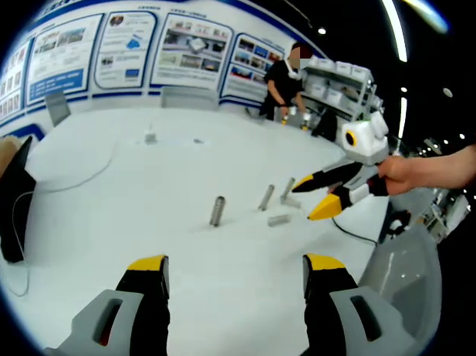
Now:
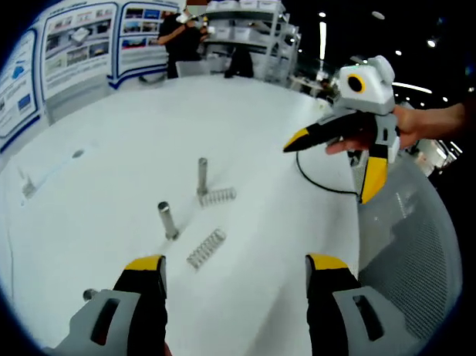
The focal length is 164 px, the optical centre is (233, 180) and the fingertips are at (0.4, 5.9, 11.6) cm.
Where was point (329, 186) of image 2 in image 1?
[355, 233]
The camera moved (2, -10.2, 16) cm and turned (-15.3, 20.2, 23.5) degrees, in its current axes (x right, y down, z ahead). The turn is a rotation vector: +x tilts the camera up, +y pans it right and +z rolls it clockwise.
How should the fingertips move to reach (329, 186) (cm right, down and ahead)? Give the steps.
In image 1: (355, 233)
Lens distortion: too large to triangulate
Depth ≈ 29.1 cm
Right of the camera ≈ 19.3 cm
Down from the camera ≈ 1.2 cm
Offset = (right, down, depth) - fingertips = (19.3, 1.2, 29.1) - (0.4, 5.9, 11.6) = (18.9, -4.7, 17.5) cm
Between the fingers? no
